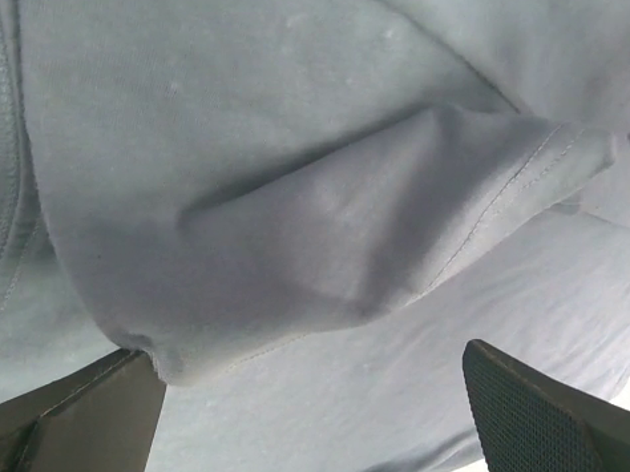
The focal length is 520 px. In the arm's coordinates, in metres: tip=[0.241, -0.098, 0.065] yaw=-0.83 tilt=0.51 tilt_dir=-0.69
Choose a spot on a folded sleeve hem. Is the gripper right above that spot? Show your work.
Folded sleeve hem: at (340, 225)
Spot straight below the gripper: (296, 322)
Gap right in the picture ≈ 0.023 m
Gap up in the picture ≈ 0.017 m
Picture right, in the arm's axes = (cos(yaw), sin(yaw)) = (cos(-0.83), sin(-0.83)) = (0.675, -0.738)
Picture up, in the arm's axes = (-sin(yaw), cos(yaw)) = (0.738, 0.675)
Move = gap right * picture right + gap up * picture up = 0.023 * (0.675, -0.738) + 0.017 * (0.738, 0.675) = (0.028, -0.005) m
Target = tip + move = (0.241, -0.098) + (0.028, -0.005) = (0.269, -0.103) m
Distance to move = sqrt(0.028^2 + (-0.005)^2) = 0.028 m
Lined up (within 0.02 m)? 0.028 >= 0.02, so no
